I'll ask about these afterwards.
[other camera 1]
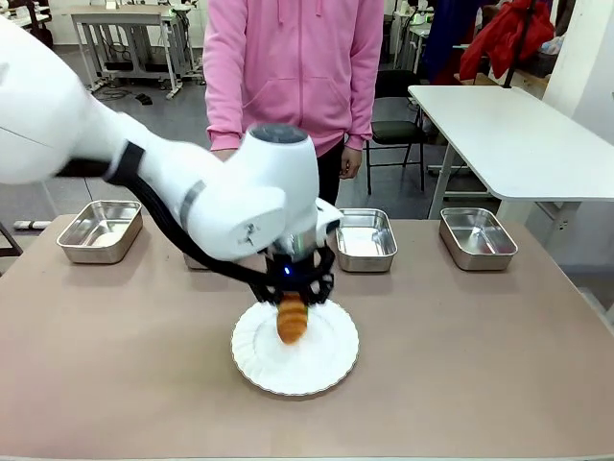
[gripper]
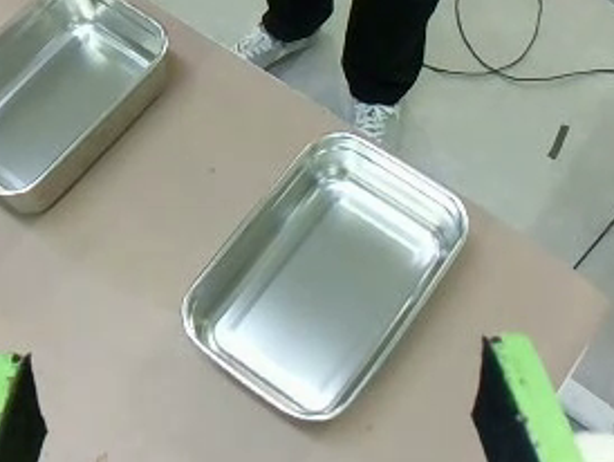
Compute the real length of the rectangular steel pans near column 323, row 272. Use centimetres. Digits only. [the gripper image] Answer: 19.0
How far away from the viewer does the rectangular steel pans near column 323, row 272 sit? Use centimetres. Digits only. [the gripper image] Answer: 57.4
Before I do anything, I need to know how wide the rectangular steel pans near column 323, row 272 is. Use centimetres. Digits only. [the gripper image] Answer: 13.2
